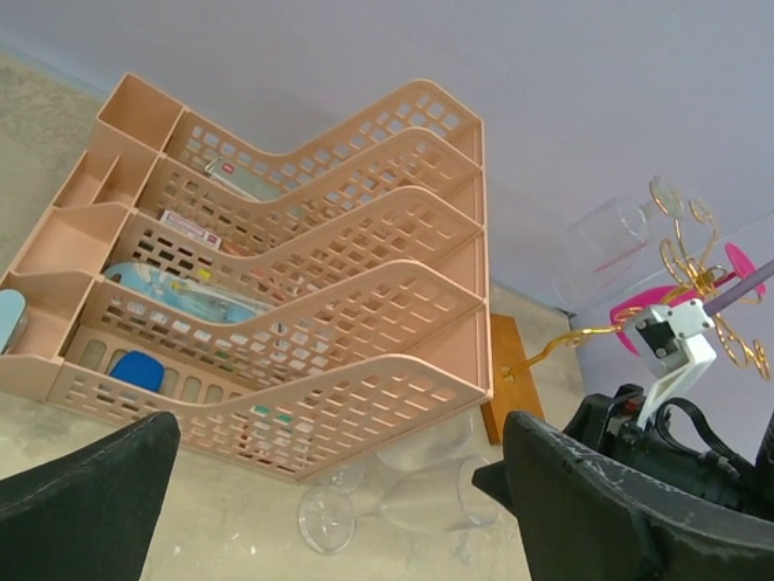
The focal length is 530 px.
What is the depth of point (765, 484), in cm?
26.5
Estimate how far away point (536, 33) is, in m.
0.59
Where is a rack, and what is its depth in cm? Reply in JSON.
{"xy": [363, 256], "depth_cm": 49.8}
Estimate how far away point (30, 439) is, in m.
0.43
